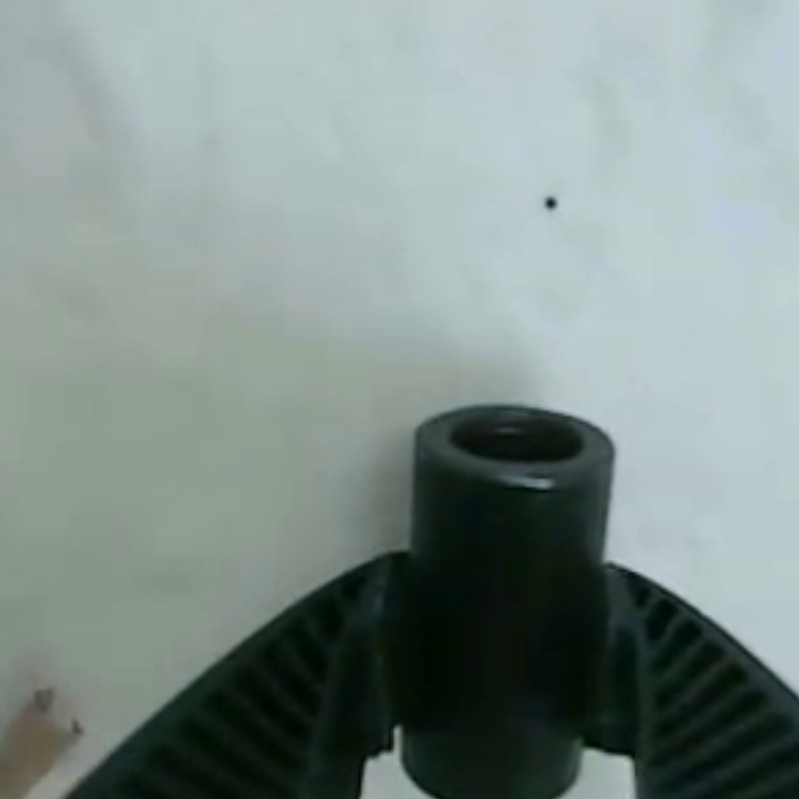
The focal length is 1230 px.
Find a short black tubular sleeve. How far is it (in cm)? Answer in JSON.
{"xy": [510, 513], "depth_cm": 10.9}
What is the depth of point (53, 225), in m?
0.117
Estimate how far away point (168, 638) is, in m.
0.131
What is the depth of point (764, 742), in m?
0.098
